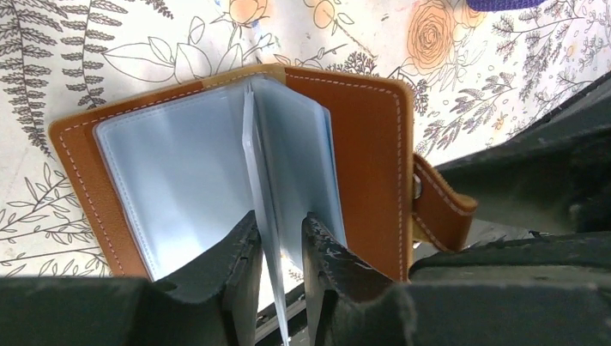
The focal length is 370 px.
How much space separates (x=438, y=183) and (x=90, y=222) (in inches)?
5.00

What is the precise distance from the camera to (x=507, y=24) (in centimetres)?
25.3

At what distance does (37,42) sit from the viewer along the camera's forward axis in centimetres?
11.5

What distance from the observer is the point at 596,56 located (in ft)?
1.119

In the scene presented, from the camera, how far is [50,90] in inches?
4.78

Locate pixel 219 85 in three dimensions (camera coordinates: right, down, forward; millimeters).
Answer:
(-36, -36, 151)

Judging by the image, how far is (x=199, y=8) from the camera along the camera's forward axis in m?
0.141

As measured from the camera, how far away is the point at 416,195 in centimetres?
12.7

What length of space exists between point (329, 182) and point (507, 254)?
56mm

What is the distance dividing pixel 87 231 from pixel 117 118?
49mm

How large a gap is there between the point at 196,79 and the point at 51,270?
96mm

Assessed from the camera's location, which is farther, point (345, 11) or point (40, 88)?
point (345, 11)

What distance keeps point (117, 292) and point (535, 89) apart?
343 mm

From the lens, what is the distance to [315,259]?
0.096 meters

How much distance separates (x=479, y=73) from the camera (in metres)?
0.253

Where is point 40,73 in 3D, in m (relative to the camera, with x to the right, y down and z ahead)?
(-0.089, -0.034, 0.118)

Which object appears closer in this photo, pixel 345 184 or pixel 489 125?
pixel 345 184

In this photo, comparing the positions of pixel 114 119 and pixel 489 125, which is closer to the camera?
pixel 114 119

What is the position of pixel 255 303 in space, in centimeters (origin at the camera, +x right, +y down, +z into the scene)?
(-1.6, 4.1, 11.4)

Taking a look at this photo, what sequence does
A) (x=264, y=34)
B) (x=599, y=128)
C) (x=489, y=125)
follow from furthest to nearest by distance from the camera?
(x=489, y=125)
(x=264, y=34)
(x=599, y=128)

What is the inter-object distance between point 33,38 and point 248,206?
0.101m

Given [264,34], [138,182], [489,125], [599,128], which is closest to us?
[599,128]

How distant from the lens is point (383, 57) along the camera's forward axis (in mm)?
201
